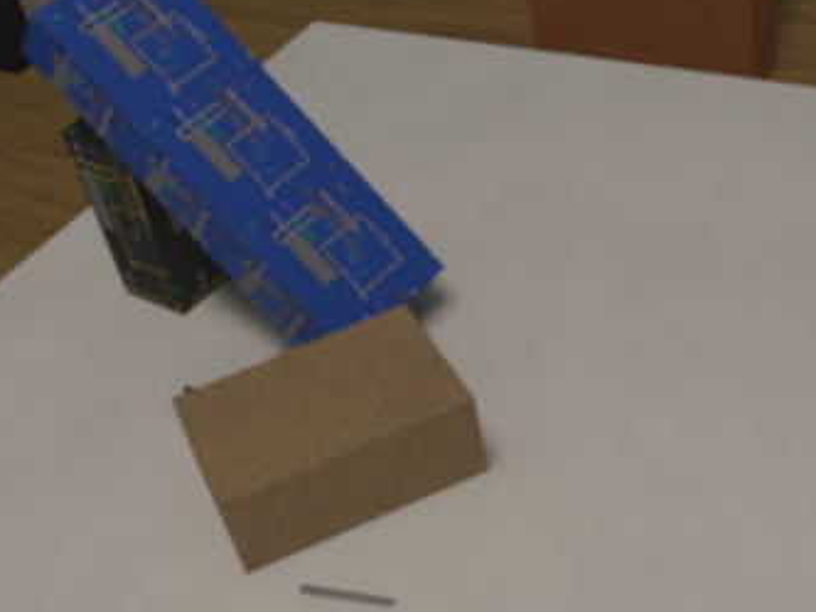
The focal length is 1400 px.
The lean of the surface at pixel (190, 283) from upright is 0°.
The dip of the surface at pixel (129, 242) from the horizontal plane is 90°.
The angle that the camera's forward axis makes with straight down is 54°.
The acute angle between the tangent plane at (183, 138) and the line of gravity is 46°.
